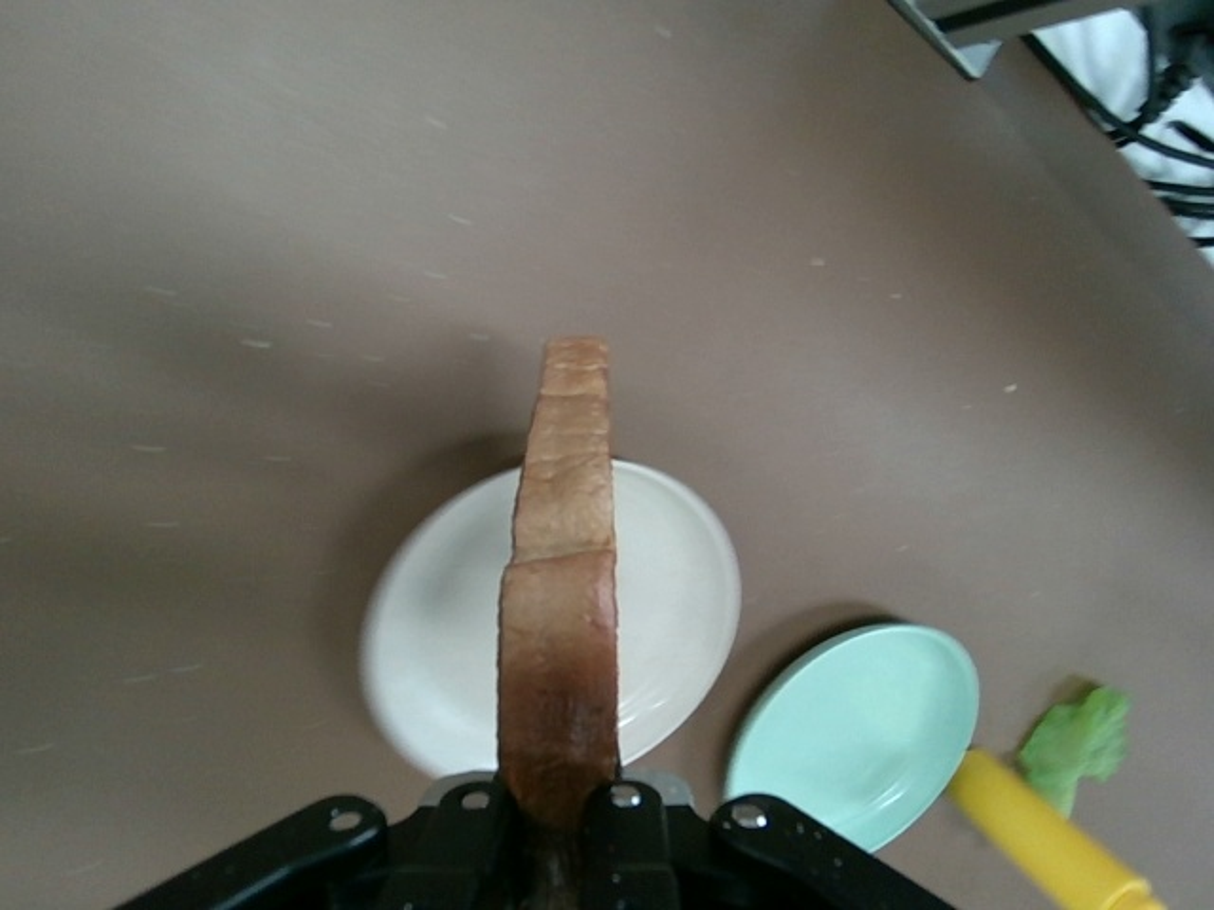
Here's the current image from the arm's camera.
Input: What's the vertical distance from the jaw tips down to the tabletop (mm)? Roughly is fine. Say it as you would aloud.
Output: two hundred twenty millimetres
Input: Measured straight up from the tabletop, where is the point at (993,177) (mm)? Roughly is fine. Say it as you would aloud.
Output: zero millimetres
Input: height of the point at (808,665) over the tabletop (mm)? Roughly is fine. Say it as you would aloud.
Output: eighteen millimetres
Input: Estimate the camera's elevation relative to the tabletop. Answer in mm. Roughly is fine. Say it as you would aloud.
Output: three hundred forty-eight millimetres
